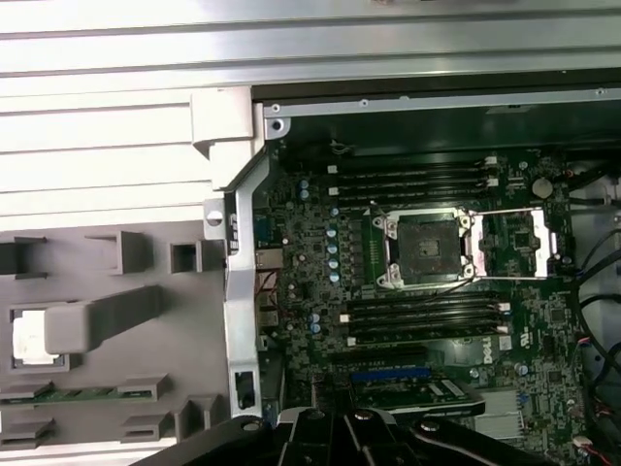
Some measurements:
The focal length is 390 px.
Query: camera to the cpu located at column 29, row 335 distance pls
(in mm)
Result: approx. 353mm
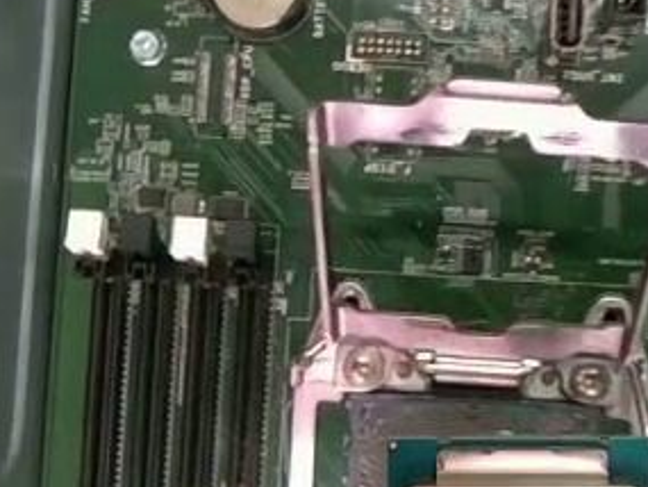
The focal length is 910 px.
Query: camera to the metal load plate located at column 496, row 119 distance pls
(in mm)
Result: approx. 139mm
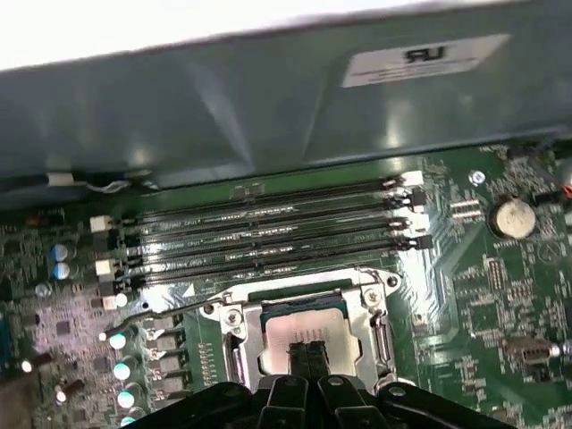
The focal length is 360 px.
Query: camera to the spot at column 198, row 166 distance pls
(in mm)
Result: approx. 153mm
